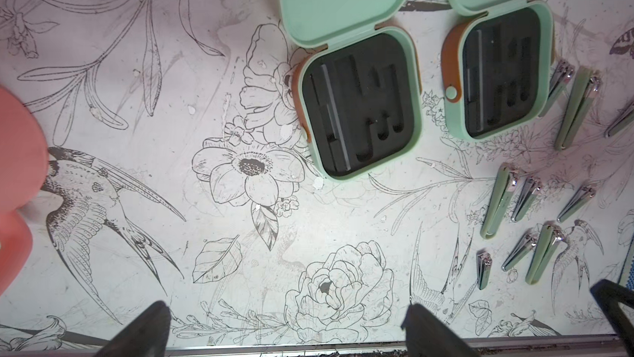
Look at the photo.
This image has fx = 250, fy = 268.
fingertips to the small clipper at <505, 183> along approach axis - 20 cm
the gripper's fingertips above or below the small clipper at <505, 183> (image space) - below
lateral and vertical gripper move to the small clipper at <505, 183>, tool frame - 26 cm right and 6 cm down
